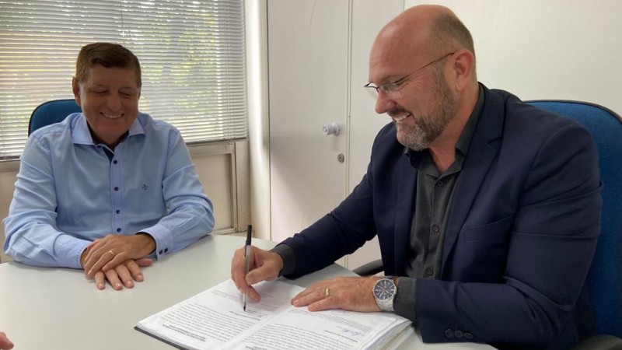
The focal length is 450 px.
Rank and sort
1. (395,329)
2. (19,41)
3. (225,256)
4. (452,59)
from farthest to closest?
1. (19,41)
2. (225,256)
3. (452,59)
4. (395,329)

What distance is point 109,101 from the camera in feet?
5.00

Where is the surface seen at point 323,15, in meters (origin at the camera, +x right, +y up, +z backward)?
(0.07, 0.82, -2.29)

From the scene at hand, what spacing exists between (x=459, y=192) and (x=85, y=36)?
2.49 metres

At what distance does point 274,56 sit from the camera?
2.88 metres

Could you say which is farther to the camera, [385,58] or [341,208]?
[341,208]

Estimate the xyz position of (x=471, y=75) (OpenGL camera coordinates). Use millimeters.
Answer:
(403, 249, -1120)

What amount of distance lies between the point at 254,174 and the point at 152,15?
50.5 inches

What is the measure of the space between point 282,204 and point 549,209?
2178 millimetres

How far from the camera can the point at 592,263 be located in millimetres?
960

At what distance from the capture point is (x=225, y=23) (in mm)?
3084

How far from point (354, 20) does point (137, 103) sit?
105 centimetres

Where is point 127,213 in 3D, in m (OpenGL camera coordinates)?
(-0.64, -0.13, -1.56)

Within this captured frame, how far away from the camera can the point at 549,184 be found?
929 millimetres

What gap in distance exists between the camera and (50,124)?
1.71 meters

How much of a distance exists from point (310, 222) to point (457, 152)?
165 cm

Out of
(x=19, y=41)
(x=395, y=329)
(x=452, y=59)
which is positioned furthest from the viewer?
(x=19, y=41)

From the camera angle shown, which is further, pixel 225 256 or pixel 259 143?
pixel 259 143

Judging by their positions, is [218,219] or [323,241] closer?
[323,241]

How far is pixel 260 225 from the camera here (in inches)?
132

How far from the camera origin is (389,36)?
3.59 feet

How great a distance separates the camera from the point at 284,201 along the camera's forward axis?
2.95m

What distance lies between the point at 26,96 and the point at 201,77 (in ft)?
3.42
